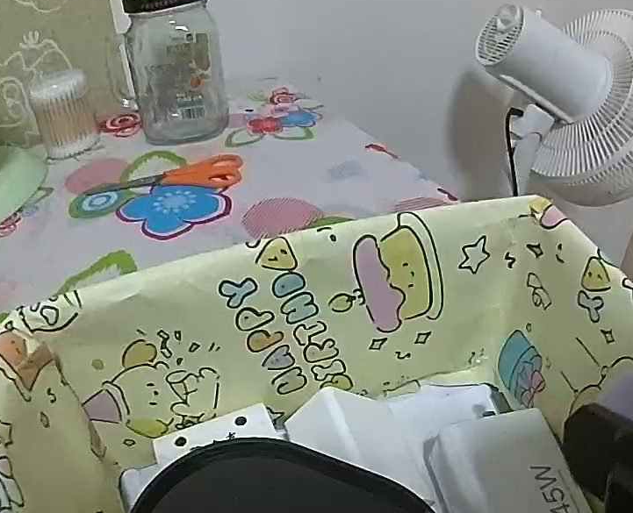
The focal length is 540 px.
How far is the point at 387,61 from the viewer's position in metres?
0.682

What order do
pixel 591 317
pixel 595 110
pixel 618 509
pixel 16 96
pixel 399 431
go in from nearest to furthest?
pixel 618 509 < pixel 591 317 < pixel 399 431 < pixel 16 96 < pixel 595 110

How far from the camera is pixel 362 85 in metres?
0.686

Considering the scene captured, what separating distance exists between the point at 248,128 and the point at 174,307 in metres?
0.355

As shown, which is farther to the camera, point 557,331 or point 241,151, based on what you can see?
point 241,151

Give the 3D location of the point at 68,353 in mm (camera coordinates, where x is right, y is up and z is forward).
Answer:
(-78, -28, 156)

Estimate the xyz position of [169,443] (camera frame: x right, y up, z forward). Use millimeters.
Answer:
(-52, -65, 177)

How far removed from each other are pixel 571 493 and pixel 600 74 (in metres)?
0.593

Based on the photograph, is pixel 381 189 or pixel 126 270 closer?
pixel 126 270

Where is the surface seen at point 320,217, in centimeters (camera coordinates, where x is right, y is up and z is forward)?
(0.2, 2.6, 35.9)

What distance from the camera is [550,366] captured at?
0.186 m

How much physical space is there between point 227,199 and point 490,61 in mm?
399

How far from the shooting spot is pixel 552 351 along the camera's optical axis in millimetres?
185

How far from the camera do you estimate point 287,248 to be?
0.168 metres

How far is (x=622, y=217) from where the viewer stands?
3.734 ft

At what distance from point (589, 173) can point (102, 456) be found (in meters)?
0.615

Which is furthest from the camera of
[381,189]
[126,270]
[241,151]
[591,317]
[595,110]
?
[595,110]

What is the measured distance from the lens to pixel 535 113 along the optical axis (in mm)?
632

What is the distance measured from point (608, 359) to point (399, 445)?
3.19 inches

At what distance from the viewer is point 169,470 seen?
0.368ft

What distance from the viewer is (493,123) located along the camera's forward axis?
0.819 metres

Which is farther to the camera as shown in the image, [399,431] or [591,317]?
[399,431]

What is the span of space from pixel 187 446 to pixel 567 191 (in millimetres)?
623
